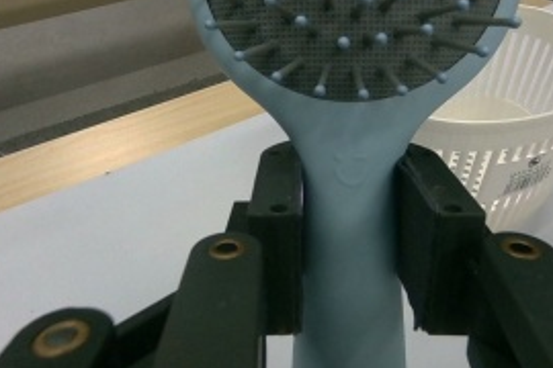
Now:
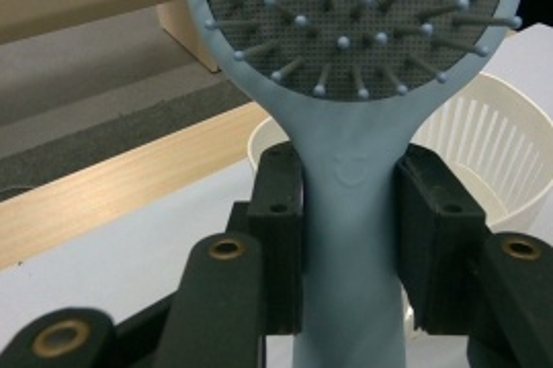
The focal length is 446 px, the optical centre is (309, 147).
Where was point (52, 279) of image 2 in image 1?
[136, 185]
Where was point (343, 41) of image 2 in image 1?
moved
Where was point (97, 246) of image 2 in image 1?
[173, 162]
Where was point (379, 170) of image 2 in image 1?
moved
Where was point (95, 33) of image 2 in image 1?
[130, 13]
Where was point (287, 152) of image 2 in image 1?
on the gripper
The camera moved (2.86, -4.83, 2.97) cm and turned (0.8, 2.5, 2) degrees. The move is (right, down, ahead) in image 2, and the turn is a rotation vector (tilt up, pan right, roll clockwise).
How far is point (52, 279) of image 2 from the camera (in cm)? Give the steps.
Same point in image 1: (136, 185)
Lens distortion: small
Without the rotation = (136, 185) rotated by (-0.8, -2.5, -2) degrees = (115, 199)
Parallax in y = 199 - 279 = -80 px
Pixels from centre = 199 - 147 = 52 px
Depth = (focal length * move down - pixels from centre * move ahead) / parallax = (446 * (-4.83) - 52 * 2.97) / (-80) = (-2154.18 - 154.44) / (-80) = -2308.62 / (-80) = 28.9 cm
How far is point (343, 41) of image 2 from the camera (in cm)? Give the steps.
Same point in image 1: it moved, so can't triangulate
Depth by eye ≈ 8.3 cm
